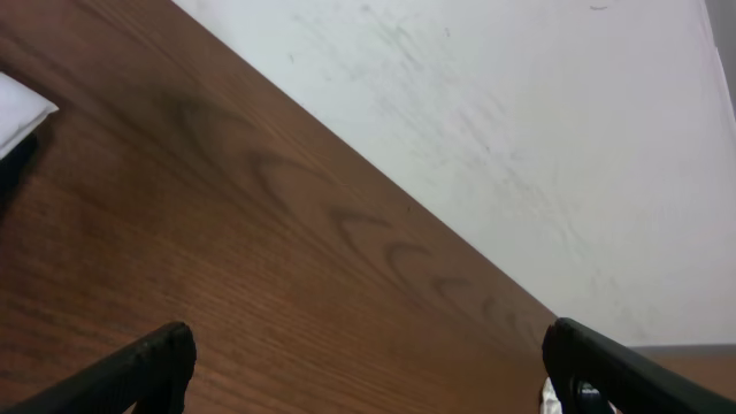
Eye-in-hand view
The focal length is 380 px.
<question>Figure out the distance from the fingertips to the white fabric seen at (27,108). (in inches) Just the number.</question>
<answer>9.2</answer>
